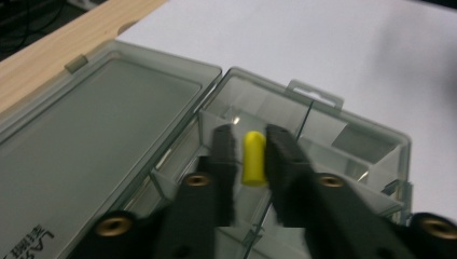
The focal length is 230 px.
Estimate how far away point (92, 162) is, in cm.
16.9
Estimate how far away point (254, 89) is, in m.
0.18
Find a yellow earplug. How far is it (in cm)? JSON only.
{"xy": [254, 179], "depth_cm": 8.3}
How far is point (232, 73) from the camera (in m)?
0.18
